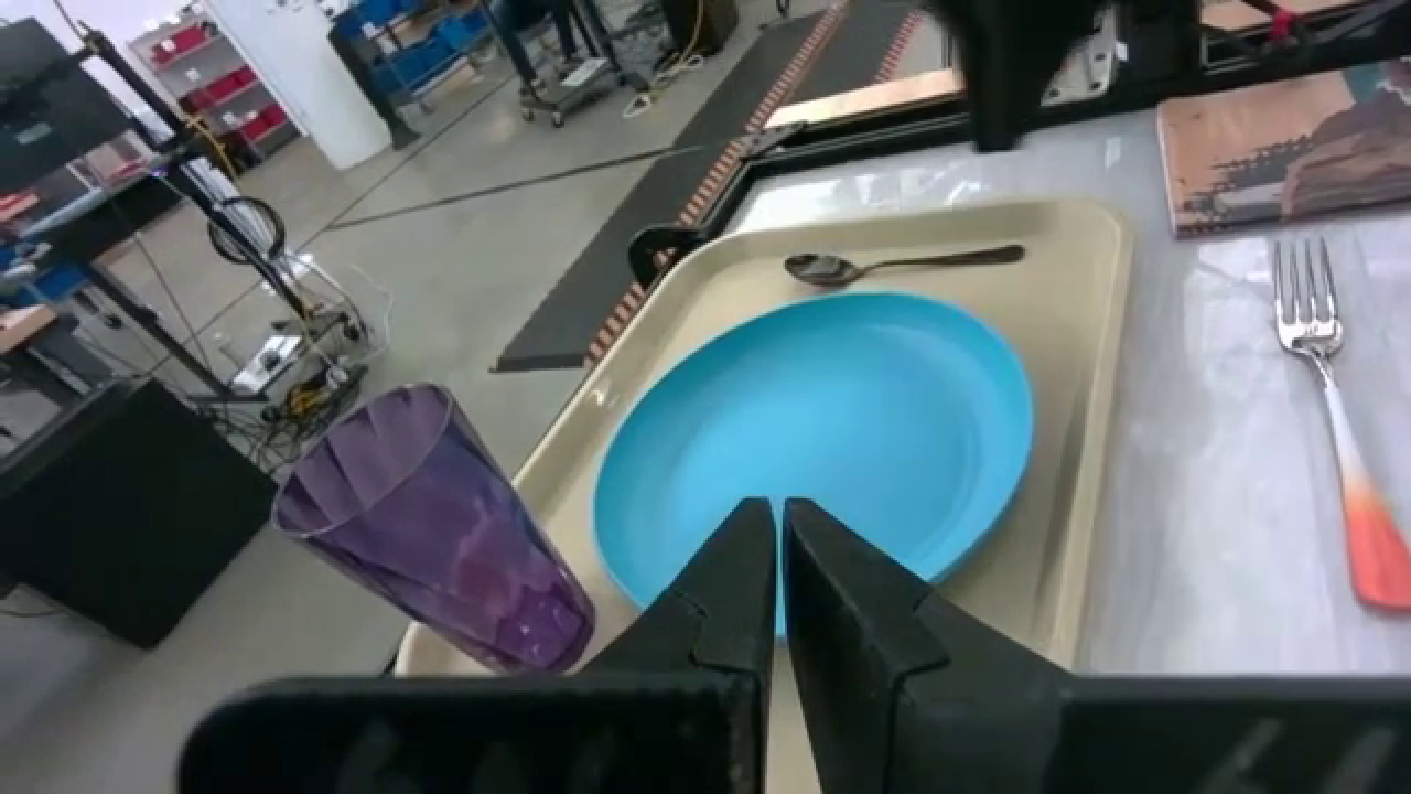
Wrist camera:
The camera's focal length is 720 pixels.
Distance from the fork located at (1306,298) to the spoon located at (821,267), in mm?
292 millimeters

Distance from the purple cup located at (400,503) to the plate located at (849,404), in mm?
269 millimeters

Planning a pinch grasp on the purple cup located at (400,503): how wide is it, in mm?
76 millimeters

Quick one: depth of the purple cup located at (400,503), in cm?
30.0 centimeters

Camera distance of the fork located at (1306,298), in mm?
370 millimeters

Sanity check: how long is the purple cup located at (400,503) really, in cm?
17.3 centimeters

